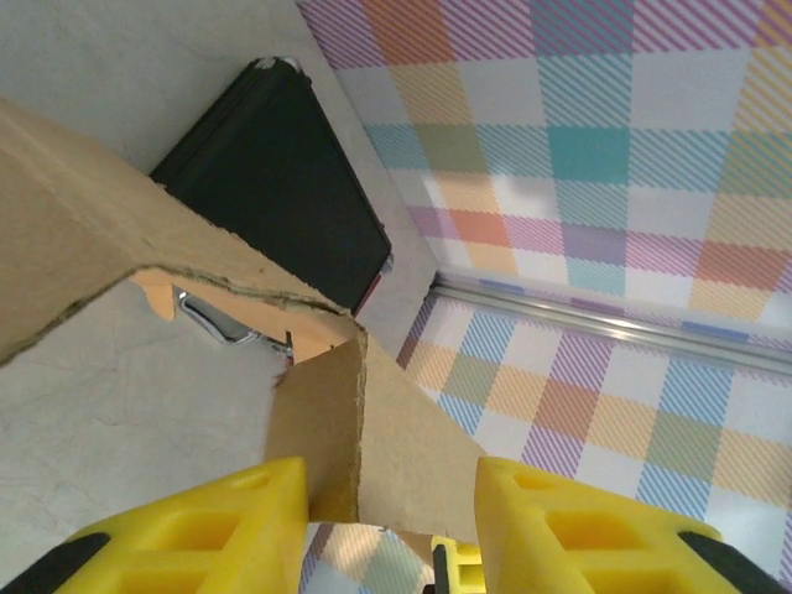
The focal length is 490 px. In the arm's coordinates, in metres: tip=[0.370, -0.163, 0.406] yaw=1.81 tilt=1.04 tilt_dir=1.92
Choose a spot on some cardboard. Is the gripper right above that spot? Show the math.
Cardboard: at (339, 423)
Spot straight below the gripper: (358, 468)
Error right in the picture ≈ 0.001 m
Error up in the picture ≈ 0.008 m
Picture right, in the arm's axes = (cos(yaw), sin(yaw)) = (cos(1.81), sin(1.81)) = (-0.237, 0.972)
Picture up, in the arm's axes = (-sin(yaw), cos(yaw)) = (-0.972, -0.237)
Move = error right × picture right + error up × picture up = 0.001 × (-0.237, 0.972) + 0.008 × (-0.972, -0.237) = (-0.008, -0.001) m
Target = tip + move = (0.370, -0.163) + (-0.008, -0.001) = (0.362, -0.164) m
Distance to move = √((-0.008)² + (-0.001)²) = 0.008 m
Lined up (within 0.02 m)? 0.008 < 0.02, so yes
